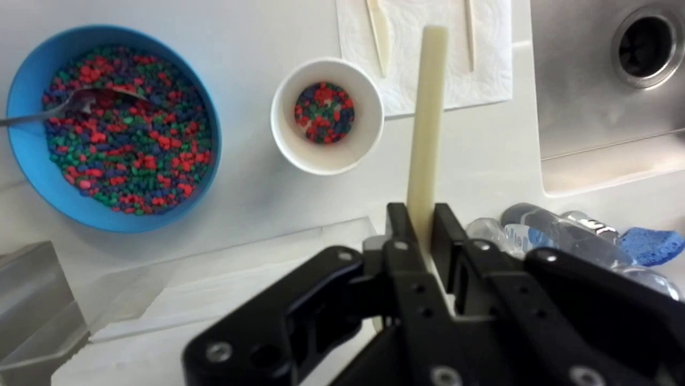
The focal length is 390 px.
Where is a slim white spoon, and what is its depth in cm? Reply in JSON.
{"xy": [428, 118], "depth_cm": 14.9}
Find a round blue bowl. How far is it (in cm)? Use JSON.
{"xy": [37, 161], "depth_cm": 34.9}
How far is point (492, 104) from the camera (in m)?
0.430
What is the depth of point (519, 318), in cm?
8.7
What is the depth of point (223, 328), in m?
0.090
